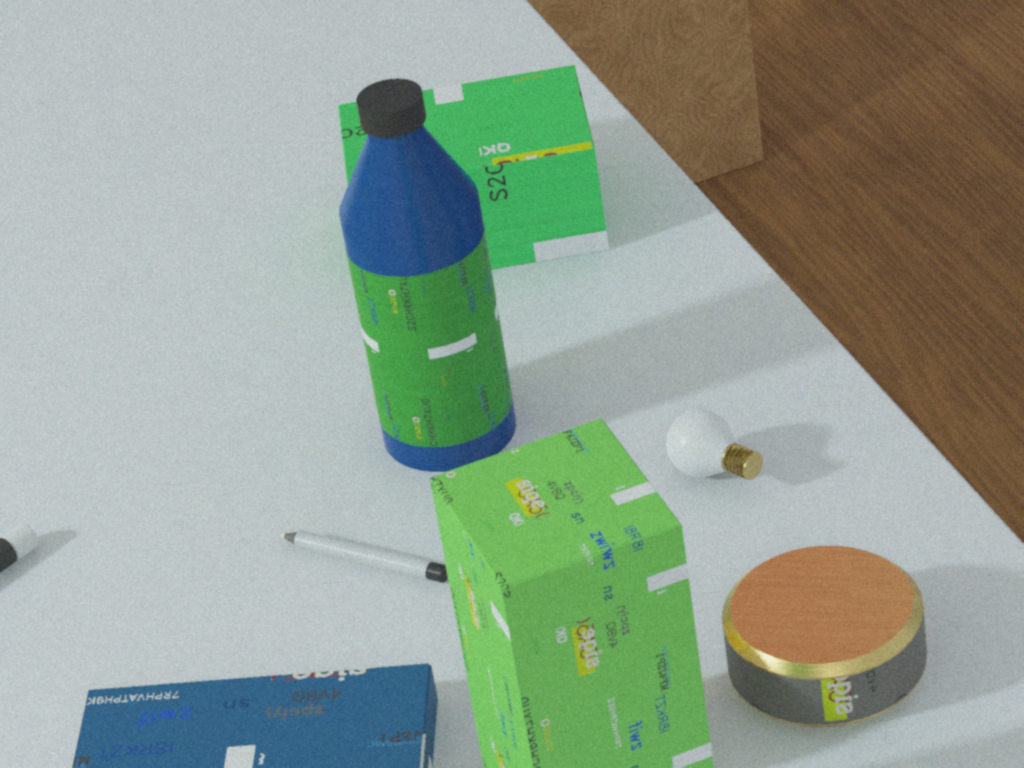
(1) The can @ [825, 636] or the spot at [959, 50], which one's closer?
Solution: The can @ [825, 636] is closer.
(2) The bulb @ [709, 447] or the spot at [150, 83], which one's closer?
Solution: The bulb @ [709, 447] is closer.
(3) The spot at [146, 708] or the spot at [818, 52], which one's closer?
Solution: The spot at [146, 708] is closer.
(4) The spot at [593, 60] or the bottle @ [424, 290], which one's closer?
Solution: The bottle @ [424, 290] is closer.
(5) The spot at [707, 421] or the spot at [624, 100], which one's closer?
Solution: The spot at [707, 421] is closer.
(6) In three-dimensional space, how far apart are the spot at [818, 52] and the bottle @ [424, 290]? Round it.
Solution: My estimate is 1.6 m.
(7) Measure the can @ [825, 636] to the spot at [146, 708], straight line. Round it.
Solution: That's roughly 0.3 m.
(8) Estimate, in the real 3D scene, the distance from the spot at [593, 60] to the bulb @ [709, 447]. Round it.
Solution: Just about 1.3 m.
